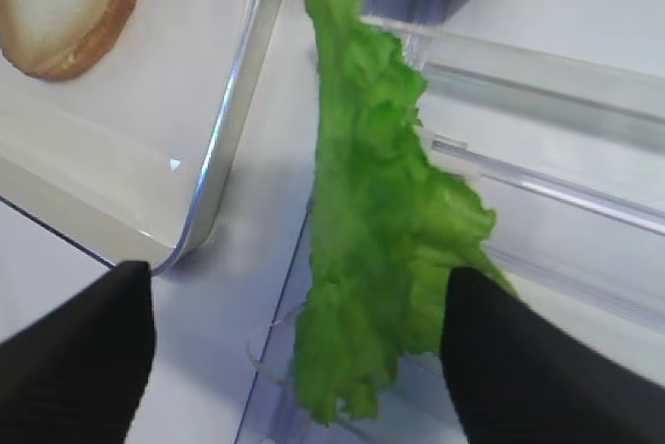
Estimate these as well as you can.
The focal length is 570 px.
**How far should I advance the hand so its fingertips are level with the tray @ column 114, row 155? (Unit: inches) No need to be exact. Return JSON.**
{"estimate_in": 6}

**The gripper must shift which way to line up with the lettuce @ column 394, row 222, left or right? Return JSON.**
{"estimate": "right"}

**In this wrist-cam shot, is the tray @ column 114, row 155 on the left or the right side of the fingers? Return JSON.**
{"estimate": "left"}

